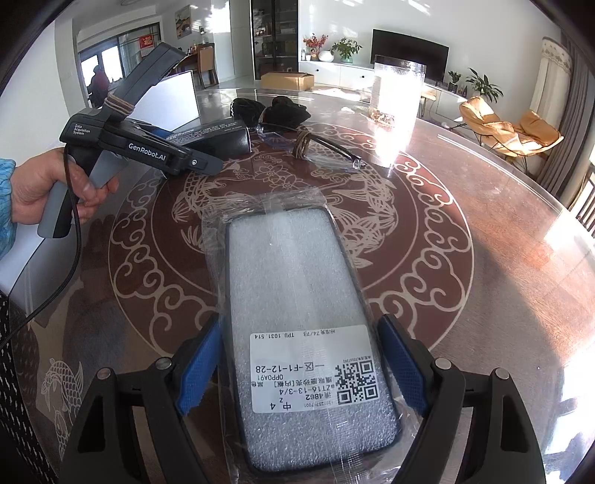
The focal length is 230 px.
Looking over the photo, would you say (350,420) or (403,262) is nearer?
(350,420)

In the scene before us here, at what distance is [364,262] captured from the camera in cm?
14.3

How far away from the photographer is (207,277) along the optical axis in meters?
0.130

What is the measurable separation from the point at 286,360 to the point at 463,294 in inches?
4.75

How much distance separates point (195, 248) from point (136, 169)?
21.2 centimetres

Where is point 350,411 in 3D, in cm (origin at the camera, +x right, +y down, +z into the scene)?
(1.9, 6.3, 7.5)

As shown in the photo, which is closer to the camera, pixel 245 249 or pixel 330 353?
pixel 330 353

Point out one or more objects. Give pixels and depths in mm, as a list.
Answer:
- bagged case [301, 316]: 102 mm

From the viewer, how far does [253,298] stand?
109 mm

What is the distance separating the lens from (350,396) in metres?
0.079

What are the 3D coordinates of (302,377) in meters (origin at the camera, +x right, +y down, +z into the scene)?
(0.000, 0.050, 0.084)

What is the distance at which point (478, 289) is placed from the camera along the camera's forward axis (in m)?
0.125

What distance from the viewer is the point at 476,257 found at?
0.140 meters

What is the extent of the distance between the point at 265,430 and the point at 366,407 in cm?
4.2

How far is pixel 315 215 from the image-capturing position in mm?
146

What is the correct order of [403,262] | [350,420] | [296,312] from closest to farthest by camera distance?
[350,420] → [296,312] → [403,262]

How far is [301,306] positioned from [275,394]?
0.042 meters

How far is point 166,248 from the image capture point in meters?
0.149
